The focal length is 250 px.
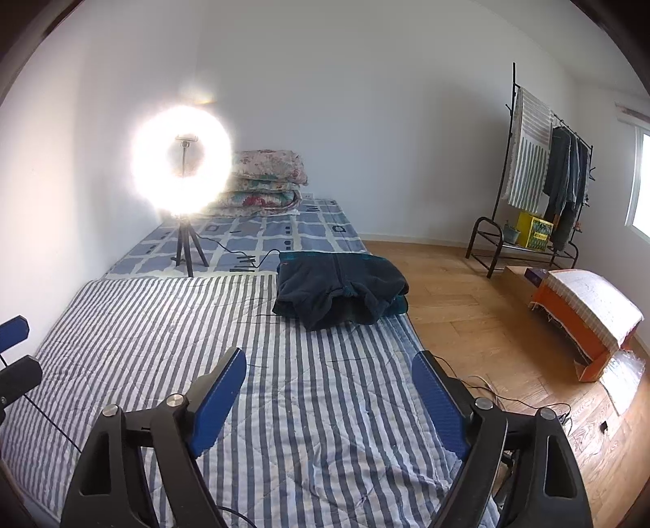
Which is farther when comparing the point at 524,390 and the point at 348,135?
the point at 348,135

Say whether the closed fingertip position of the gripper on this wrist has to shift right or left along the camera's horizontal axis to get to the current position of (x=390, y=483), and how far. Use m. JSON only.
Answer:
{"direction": "right", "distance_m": 0.088}

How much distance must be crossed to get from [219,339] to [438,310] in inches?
42.67

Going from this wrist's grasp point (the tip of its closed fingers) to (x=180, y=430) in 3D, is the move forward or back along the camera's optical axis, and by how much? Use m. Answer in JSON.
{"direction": "back", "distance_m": 0.068}

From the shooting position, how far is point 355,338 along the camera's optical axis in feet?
1.66

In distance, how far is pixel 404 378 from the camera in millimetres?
410

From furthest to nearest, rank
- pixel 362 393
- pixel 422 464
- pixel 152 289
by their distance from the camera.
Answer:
pixel 152 289, pixel 362 393, pixel 422 464

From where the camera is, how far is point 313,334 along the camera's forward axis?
0.52 m

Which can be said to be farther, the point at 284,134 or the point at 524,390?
the point at 284,134

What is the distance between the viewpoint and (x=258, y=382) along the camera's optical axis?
0.41 metres

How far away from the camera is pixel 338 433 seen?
0.32 meters

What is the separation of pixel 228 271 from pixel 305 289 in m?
0.32

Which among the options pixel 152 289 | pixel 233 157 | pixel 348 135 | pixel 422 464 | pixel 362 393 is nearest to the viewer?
pixel 422 464

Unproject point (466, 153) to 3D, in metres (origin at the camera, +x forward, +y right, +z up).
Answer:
(1.617, 1.162, 1.051)

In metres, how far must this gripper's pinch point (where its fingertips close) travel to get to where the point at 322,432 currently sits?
0.26

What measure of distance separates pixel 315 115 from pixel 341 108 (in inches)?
7.39

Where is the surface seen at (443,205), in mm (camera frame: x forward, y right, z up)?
(1856, 981, 635)

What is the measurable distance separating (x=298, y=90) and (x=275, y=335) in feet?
5.20

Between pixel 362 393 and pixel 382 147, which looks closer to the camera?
pixel 362 393

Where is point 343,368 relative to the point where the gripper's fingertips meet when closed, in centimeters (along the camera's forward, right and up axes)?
(30.8, 3.2, -12.1)

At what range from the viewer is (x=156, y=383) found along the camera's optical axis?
362mm

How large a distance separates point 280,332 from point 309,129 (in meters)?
1.48

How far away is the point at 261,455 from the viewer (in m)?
0.29

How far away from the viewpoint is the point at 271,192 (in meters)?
1.13

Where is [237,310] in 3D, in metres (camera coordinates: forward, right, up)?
(0.568, -0.206, -0.066)

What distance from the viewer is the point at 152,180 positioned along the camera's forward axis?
55.2 cm

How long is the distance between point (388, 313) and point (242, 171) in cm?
93.2
